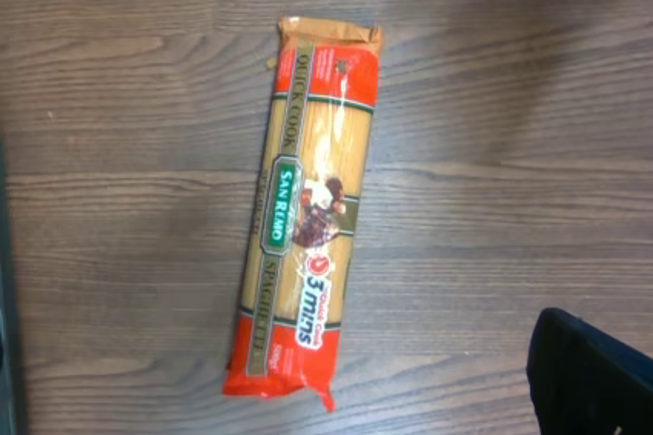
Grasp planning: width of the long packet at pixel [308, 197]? 8.3cm
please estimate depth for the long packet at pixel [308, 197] 40.1cm
